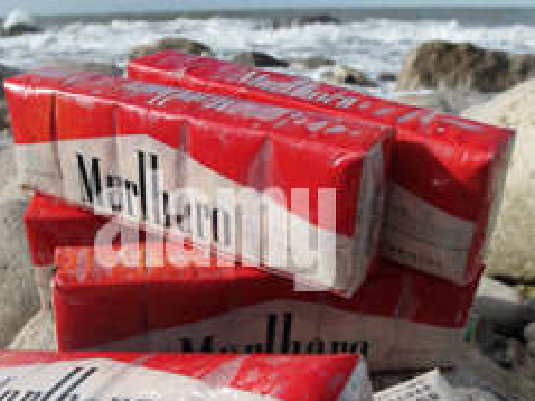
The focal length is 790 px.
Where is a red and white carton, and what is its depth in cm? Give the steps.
Position in the image: (249, 308)
Opposite edges: (52, 294), (464, 325)
Size in pixels = √((464 − 52)² + (325 − 294)²) = 413 px
Physical size ≈ 29.0 cm
Depth = focal length × physical size / size in pixels = 790 × 29.0 / 413 = 55.5 cm
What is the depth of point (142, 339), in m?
0.55
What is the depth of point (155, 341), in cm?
55.2
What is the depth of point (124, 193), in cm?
59.2
